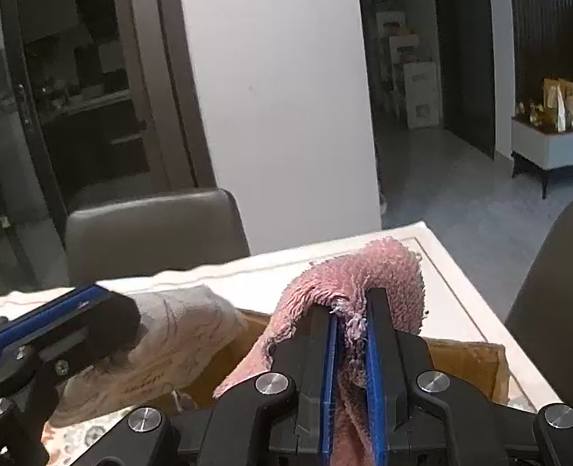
Query: what is distance of pixel (140, 6) to the camera
A: 2.77 m
B: 5.73 m
C: 1.34 m
Result: C
Query: I need to know: is pixel (142, 156) over 5 m from the camera?
A: Yes
B: No
Result: B
Query: When you look at this photo, can you tell me which of the two, pixel (240, 210) or pixel (393, 33), is positioned farther away from the camera that took it?
A: pixel (393, 33)
B: pixel (240, 210)
Result: A
Query: In the actual world, pixel (522, 167) is how far from pixel (142, 156)?
A: 2.91 m
B: 1.76 m
C: 4.81 m
Result: A
Query: Which is nearer to the camera, would you say: pixel (217, 113) or pixel (522, 167)?
A: pixel (522, 167)
B: pixel (217, 113)
Result: B
Query: Distance, pixel (217, 113) to pixel (140, 6)?
A: 0.90 m
B: 0.33 m
C: 0.54 m
D: 1.48 m
Result: C
Query: Estimate depth: pixel (413, 124).
A: 3.44 m
B: 1.89 m
C: 6.27 m
Result: A
